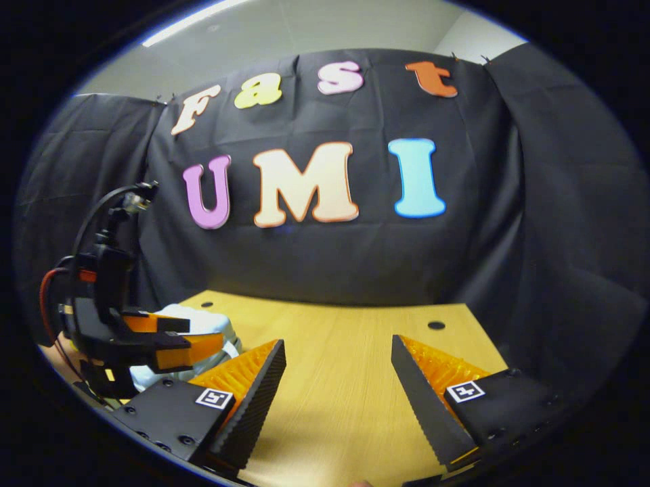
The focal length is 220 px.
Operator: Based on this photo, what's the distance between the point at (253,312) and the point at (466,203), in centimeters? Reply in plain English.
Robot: ~85.5 cm
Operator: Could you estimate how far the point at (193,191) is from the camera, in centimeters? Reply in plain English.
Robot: About 77.6 cm.
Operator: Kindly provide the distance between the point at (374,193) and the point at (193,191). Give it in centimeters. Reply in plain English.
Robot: Approximately 72.8 cm.
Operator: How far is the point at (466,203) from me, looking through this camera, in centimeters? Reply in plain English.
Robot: About 60.2 cm.
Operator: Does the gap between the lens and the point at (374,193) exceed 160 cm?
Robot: Nope
